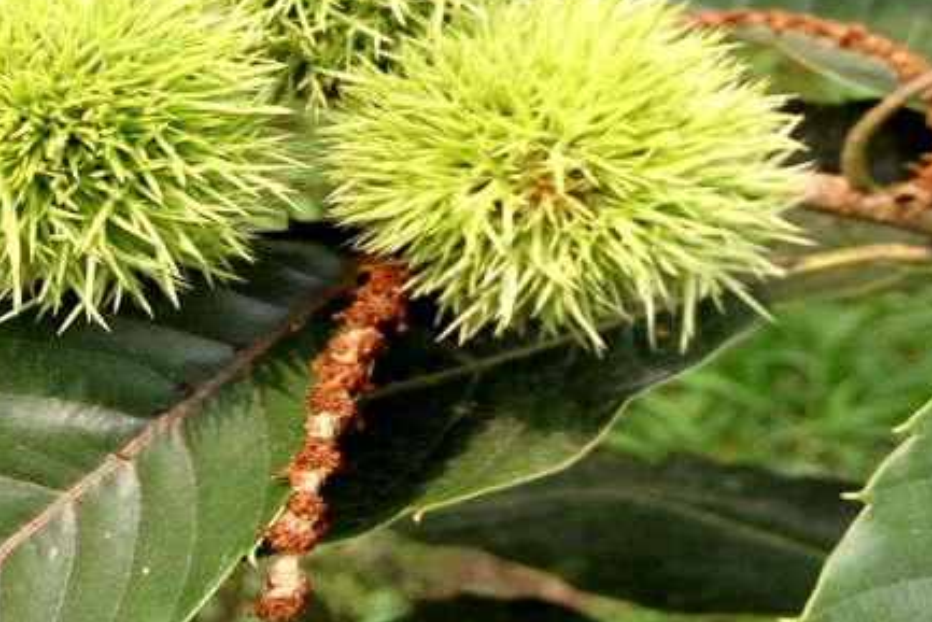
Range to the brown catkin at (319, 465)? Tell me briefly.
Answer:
Approximately 9.4 inches.
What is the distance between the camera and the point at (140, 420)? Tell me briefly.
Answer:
Maybe 10.3 inches.
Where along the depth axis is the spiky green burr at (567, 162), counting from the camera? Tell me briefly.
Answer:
Roughly 10.5 inches.
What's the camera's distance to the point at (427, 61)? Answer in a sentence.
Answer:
I'd estimate 11.1 inches.
